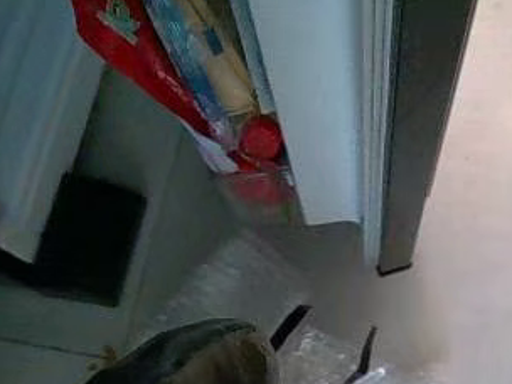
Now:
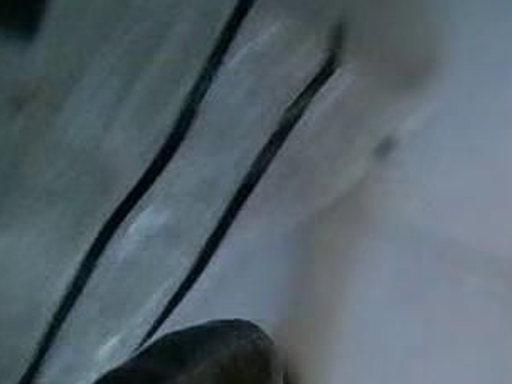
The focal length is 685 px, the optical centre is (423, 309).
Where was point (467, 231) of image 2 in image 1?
out of view
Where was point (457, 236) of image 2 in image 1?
out of view
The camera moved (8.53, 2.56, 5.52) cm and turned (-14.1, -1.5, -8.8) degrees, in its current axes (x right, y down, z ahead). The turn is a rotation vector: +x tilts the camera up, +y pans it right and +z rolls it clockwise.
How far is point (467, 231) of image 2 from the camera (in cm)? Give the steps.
In image 1: out of view, so can't triangulate
Depth ≈ 64.2 cm
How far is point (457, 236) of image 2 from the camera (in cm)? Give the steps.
In image 1: out of view, so can't triangulate
Depth ≈ 64.0 cm
